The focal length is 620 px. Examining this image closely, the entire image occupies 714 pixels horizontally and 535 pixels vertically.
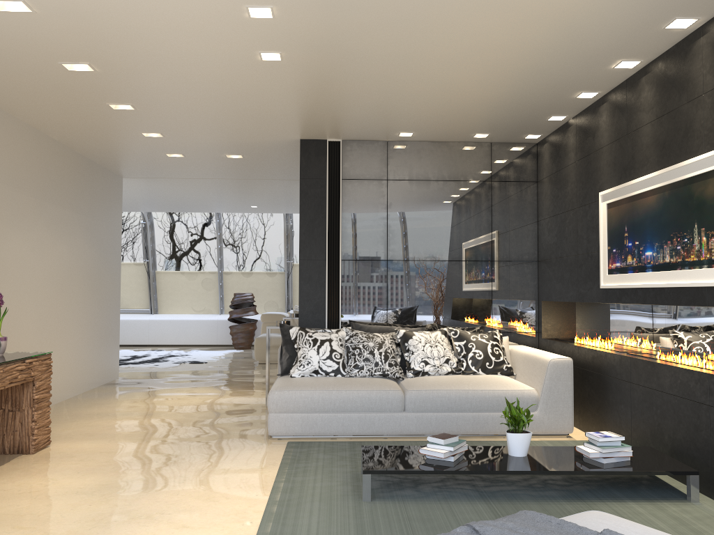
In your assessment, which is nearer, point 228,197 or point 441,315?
point 441,315

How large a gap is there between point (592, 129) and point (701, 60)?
1.58 metres

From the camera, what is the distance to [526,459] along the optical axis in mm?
3887

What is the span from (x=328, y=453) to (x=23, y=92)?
3.89m

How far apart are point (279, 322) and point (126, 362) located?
523cm

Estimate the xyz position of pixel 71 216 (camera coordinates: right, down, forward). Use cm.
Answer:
(-332, -59, 720)

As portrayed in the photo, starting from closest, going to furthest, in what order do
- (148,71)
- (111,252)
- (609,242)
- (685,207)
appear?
(685,207)
(148,71)
(609,242)
(111,252)

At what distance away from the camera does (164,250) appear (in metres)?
14.2

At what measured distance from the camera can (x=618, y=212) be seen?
4.89 meters

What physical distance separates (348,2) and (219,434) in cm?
368

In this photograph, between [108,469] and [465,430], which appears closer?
[108,469]

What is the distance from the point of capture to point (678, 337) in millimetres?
4719

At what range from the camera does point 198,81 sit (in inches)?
192

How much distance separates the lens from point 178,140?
6.78m

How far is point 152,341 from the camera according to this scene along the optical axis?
14.0 m

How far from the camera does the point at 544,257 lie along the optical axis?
259 inches

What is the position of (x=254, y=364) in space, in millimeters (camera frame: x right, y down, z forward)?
(-1757, 1673, 10633)

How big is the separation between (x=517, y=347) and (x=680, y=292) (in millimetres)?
2484

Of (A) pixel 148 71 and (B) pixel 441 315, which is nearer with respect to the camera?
(A) pixel 148 71

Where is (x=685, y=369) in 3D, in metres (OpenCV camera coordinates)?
(2.11, 0.66, 3.98)

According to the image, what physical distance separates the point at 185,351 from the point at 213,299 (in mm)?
1835

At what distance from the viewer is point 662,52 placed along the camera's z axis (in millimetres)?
4261

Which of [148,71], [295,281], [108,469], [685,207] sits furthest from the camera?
[295,281]
